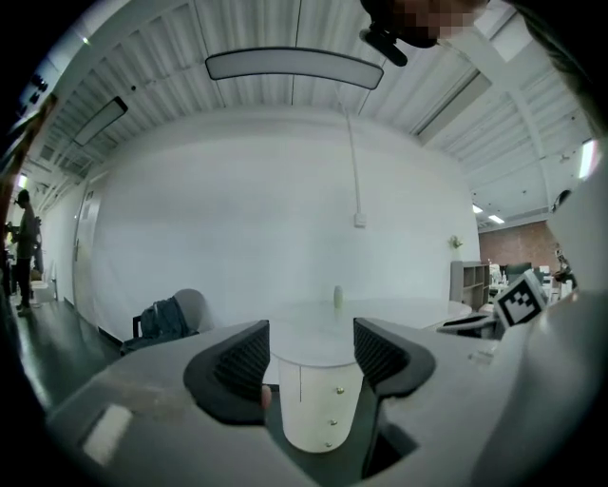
The pale chair at <195, 305> is at a depth of 768mm.
Judging by eye, the point at <228, 158> is 954mm from the camera.
The point at <426, 149> is at a depth of 1252mm.
The distance from the pale chair at <195, 305> to the point at <228, 158> is 1135mm.
The distance of the point at <258, 120> from the point at <247, 207> is about 900mm.
The actual distance between the point at <183, 237> and the point at <438, 226> is close to 2263mm.
